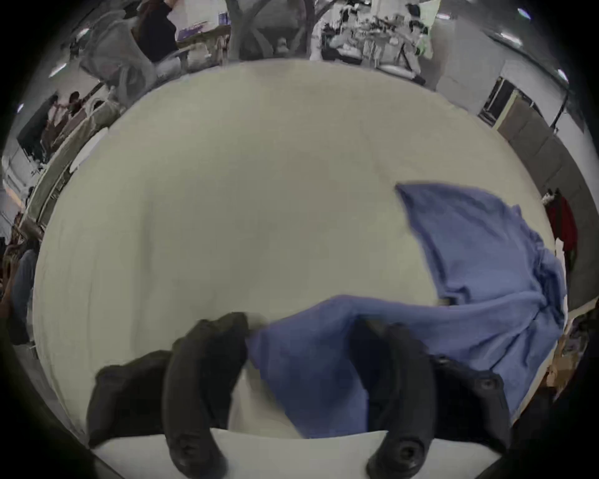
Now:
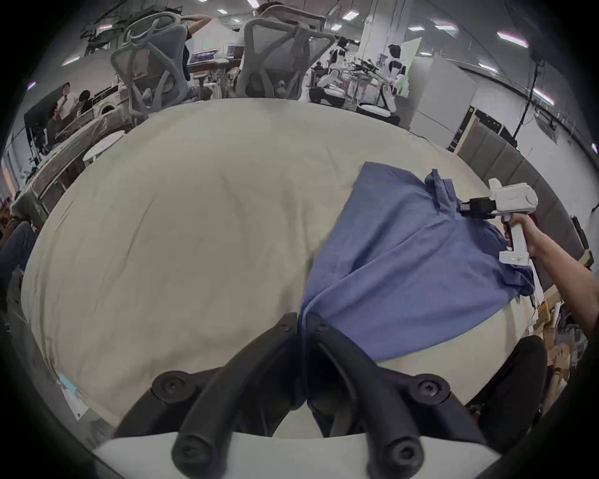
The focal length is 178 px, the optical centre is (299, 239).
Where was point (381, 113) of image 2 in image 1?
[405, 75]
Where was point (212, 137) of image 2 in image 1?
[175, 128]
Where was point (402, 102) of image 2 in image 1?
[426, 64]
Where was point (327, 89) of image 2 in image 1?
[340, 49]
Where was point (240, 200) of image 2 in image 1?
[187, 287]
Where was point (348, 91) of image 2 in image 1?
[363, 51]
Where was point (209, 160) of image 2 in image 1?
[157, 179]
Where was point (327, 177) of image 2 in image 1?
[361, 199]
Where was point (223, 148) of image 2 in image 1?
[181, 147]
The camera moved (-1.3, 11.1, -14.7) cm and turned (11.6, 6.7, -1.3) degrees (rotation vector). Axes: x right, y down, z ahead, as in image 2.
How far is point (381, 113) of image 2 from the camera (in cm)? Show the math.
In image 1: (405, 75)
Lens distortion: too large to triangulate
Depth by eye ≈ 210.7 cm
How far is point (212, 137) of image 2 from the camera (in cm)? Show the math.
In image 1: (175, 128)
Lens distortion: too large to triangulate
Depth by eye ≈ 37.4 cm
